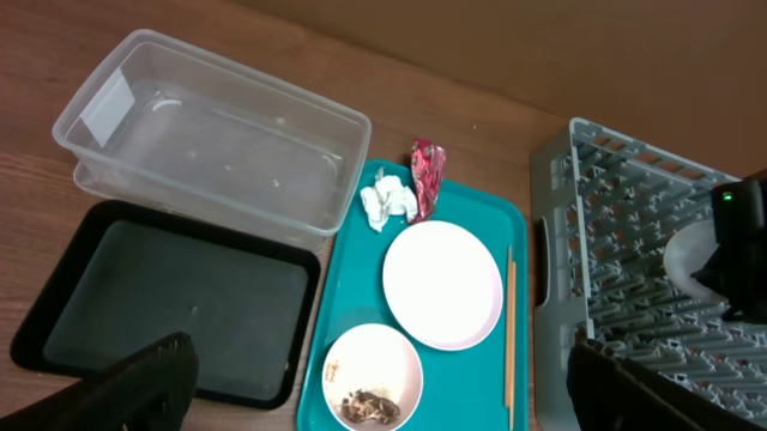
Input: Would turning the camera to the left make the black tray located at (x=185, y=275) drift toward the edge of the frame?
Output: No.
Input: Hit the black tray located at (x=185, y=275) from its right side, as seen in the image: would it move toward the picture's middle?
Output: No.
